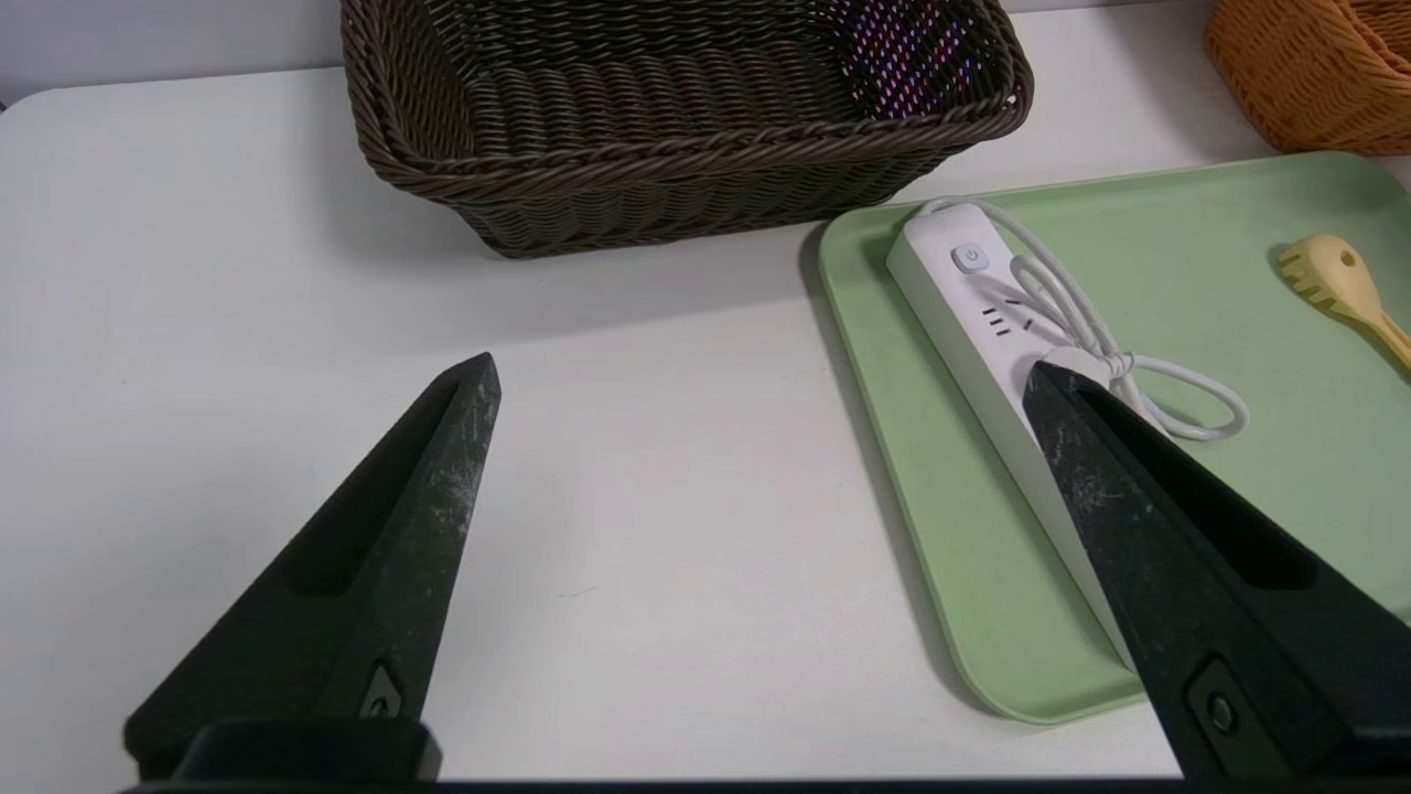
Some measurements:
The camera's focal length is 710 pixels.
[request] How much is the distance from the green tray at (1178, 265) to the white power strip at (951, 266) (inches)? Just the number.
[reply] 6.3
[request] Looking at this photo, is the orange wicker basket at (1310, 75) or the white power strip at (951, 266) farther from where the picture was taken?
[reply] orange wicker basket
